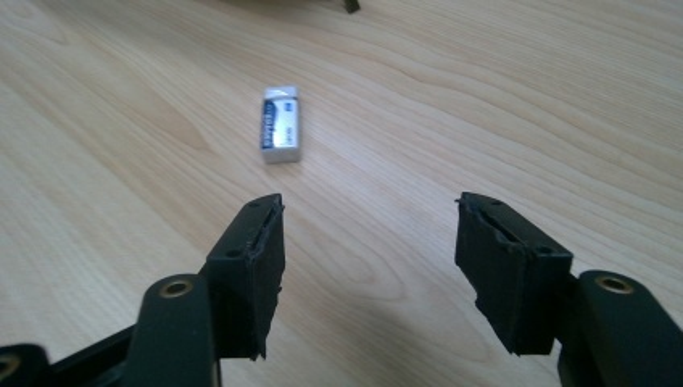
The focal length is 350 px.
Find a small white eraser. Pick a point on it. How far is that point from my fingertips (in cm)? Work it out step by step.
Where the fingertips would meet: pixel (368, 213), depth ≈ 11.2 cm
Small white eraser: pixel (281, 144), depth ≈ 16.4 cm
Forward = object depth − fingertip depth = 16.4 − 11.2 = 5.2 cm
Right of the fingertips ≈ -3.7 cm
Down from the fingertips ≈ -2.9 cm
Distance = √(forward² + right² + down²) = √(5.2² + (-3.7)² + (-2.9)²) = 7.0 cm
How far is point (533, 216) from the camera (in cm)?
15.4
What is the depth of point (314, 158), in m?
0.173
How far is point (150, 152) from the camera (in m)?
0.178
